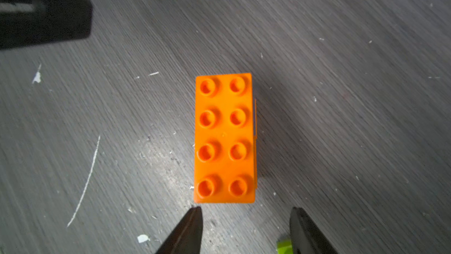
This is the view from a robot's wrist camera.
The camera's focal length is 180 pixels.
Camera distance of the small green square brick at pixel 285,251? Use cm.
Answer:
Approx. 13.4 cm.
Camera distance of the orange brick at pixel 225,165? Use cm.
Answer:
Approx. 9.1 cm.
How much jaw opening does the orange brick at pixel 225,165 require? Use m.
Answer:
Approx. 0.031 m.
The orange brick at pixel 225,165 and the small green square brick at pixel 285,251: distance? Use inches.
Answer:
Approx. 3.6 in.
